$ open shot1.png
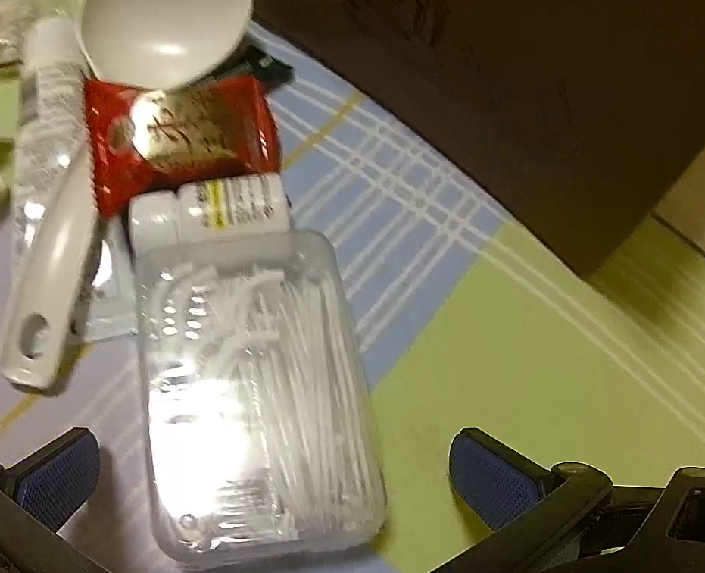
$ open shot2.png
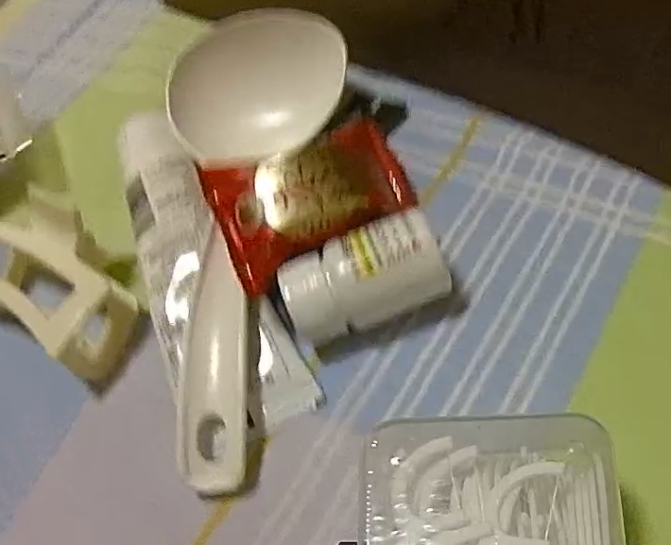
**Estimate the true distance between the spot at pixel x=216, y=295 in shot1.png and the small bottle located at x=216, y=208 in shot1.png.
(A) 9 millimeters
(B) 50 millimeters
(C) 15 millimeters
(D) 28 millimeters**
D

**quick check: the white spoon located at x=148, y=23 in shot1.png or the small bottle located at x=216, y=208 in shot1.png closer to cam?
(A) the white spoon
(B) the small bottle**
B

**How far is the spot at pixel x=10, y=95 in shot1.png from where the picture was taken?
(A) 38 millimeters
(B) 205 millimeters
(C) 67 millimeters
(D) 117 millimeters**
B

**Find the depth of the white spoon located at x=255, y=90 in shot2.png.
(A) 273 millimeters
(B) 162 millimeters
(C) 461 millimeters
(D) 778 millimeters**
A

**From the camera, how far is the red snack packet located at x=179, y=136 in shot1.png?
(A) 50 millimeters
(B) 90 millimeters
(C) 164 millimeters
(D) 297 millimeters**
C

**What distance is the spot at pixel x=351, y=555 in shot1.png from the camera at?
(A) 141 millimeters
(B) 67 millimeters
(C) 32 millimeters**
A

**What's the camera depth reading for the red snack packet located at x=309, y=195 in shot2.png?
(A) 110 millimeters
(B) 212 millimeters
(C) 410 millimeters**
B

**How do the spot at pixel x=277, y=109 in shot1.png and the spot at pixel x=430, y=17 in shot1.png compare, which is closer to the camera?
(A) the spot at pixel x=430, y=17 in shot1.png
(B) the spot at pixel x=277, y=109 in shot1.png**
A

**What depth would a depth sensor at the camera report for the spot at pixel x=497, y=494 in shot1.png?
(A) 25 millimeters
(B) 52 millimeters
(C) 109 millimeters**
C

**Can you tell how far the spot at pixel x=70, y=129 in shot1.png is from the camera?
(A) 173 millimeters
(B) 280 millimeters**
A

